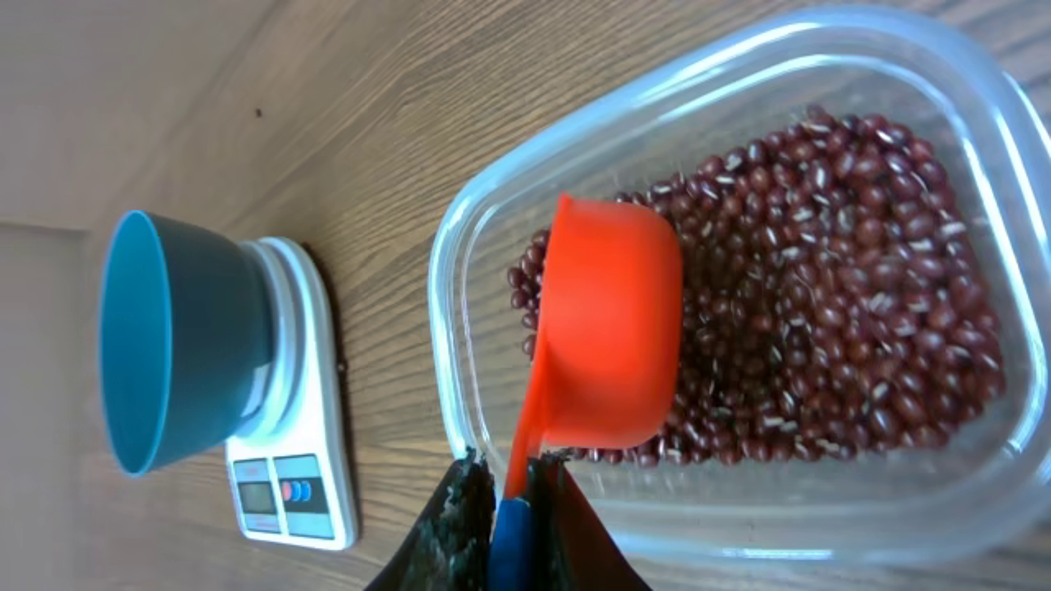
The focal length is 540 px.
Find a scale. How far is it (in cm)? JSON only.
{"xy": [286, 452], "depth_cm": 36.3}
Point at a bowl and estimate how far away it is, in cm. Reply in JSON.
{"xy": [899, 508], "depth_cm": 15.7}
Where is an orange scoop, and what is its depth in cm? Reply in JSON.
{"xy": [600, 393], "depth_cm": 12.5}
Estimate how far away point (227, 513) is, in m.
0.482
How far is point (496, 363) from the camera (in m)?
0.195
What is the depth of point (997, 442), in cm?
14.0
